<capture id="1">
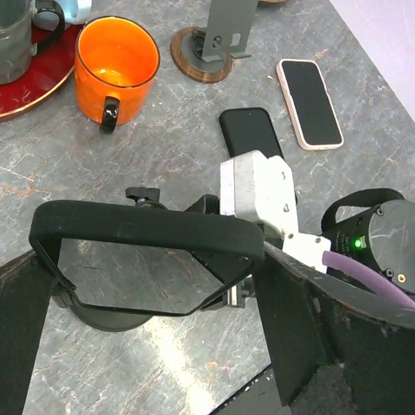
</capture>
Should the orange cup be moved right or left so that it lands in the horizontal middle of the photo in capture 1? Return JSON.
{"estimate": "right"}
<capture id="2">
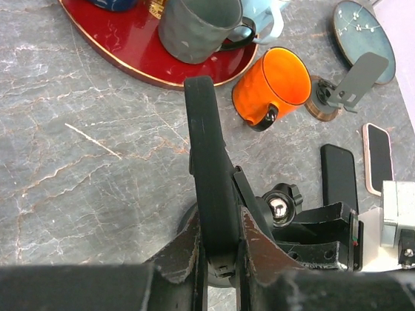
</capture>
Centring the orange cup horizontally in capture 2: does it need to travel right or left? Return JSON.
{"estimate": "left"}
